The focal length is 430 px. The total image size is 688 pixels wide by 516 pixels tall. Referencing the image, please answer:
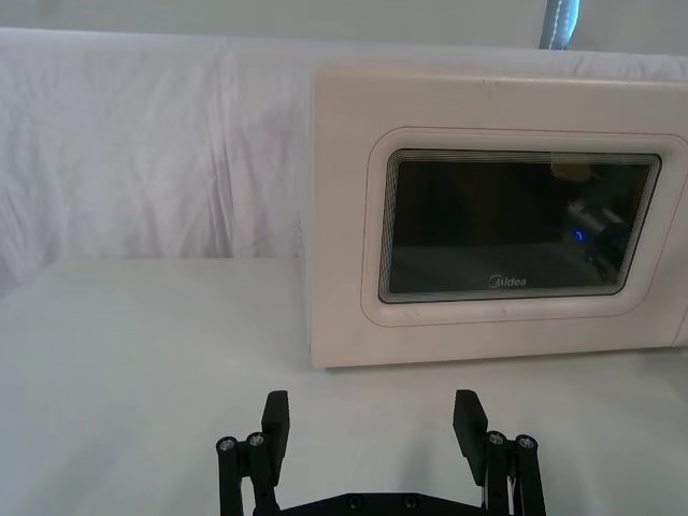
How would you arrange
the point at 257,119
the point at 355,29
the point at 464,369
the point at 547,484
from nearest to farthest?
the point at 547,484
the point at 464,369
the point at 257,119
the point at 355,29

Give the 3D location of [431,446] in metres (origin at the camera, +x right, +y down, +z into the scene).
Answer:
(0.061, 0.136, 0.307)

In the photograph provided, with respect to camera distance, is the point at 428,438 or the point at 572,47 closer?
the point at 428,438

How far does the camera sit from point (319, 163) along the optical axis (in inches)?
11.45

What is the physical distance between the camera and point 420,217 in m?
0.326

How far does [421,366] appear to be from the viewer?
1.289 ft

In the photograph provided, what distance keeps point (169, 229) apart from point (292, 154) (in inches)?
8.88

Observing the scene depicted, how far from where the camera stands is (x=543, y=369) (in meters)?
0.392

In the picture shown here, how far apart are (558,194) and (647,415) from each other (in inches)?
7.60

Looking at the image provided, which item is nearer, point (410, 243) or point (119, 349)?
point (410, 243)

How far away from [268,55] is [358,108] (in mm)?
377

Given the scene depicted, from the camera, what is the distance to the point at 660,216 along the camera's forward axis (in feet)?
1.165

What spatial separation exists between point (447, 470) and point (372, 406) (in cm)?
7.7

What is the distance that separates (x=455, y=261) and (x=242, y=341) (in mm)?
224

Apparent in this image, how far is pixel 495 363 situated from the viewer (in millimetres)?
396

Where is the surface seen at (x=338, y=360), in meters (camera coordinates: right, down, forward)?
(-0.008, 0.086, 0.361)

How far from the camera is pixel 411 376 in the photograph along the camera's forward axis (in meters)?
0.379

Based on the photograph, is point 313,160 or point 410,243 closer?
point 313,160

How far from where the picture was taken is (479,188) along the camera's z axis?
325 millimetres

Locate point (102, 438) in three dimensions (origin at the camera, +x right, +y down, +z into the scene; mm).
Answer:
(-179, 131, 309)

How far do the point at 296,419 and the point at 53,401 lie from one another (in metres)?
0.199

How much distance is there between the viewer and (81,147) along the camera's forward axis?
0.603 m

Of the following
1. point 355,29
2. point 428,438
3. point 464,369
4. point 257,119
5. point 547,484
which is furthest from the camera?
point 355,29
